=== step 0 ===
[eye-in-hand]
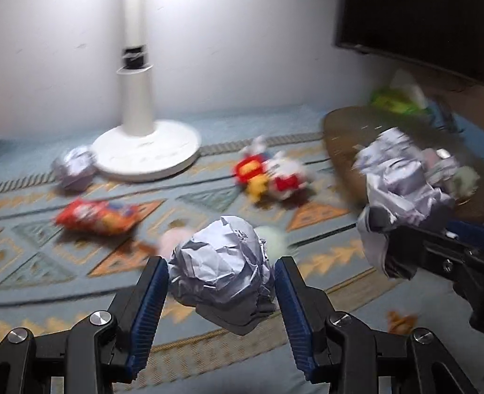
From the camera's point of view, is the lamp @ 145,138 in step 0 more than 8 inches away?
yes

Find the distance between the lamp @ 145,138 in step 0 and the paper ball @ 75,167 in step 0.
About 4.9 inches.

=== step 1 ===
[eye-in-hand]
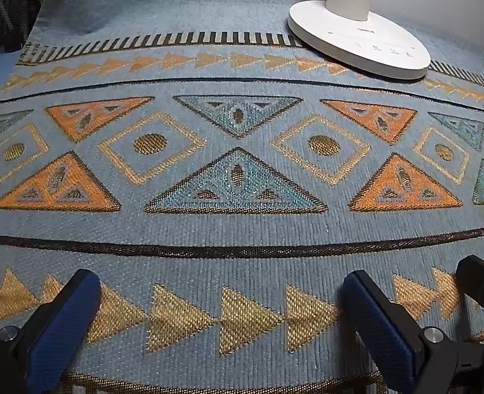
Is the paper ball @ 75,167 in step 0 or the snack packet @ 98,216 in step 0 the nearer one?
The snack packet is in front.

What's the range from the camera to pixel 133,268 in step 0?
It's roughly 9.3 inches from the lens.

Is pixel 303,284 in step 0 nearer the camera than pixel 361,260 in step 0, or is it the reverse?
Pixel 303,284 in step 0 is nearer the lens.

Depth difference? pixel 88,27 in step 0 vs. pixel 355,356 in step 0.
10.6 inches, approximately.

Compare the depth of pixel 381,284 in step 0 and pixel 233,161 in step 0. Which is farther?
Pixel 233,161 in step 0 is more distant.

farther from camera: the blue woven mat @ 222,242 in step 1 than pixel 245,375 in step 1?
yes

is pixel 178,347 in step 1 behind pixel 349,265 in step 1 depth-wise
no

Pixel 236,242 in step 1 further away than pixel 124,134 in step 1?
no

